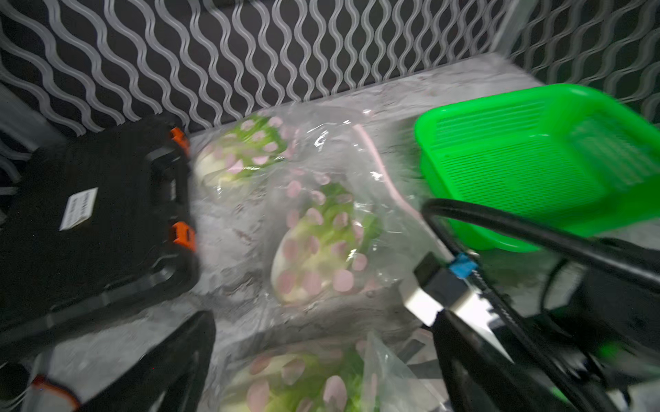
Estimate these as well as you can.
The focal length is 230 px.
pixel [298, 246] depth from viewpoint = 12.2 inches.
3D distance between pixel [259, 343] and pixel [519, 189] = 20.5 inches.
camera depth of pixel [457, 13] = 24.4 inches.
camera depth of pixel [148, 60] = 18.1 inches.
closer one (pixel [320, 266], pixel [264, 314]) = Pixel [320, 266].
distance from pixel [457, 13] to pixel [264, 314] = 32.1 inches.
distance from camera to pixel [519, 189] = 17.3 inches.
